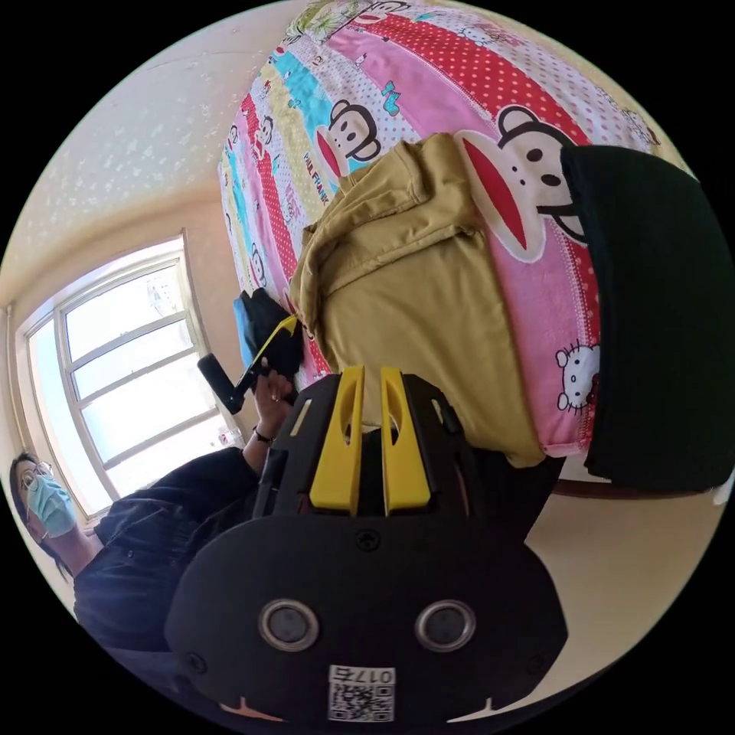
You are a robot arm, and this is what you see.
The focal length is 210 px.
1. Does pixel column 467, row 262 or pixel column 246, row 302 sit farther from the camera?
Pixel column 246, row 302
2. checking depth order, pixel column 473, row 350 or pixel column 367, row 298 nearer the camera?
Pixel column 473, row 350
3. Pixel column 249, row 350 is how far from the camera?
601 mm
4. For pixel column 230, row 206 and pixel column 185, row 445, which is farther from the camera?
Pixel column 185, row 445
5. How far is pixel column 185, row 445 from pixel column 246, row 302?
1270 mm
